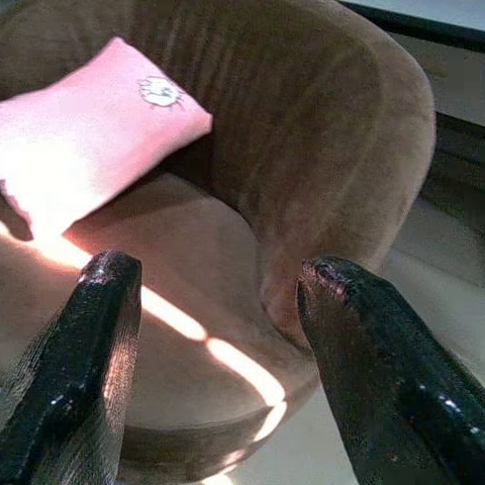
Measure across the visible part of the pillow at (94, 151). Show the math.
True span ≈ 22.5 cm
Edge pixels: (49, 86), (121, 190)
Span in pixels = √((121 - 49)² + (190 - 86)²) = 126 px
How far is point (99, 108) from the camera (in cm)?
67.2
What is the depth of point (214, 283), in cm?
63.7
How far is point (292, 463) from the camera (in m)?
0.817
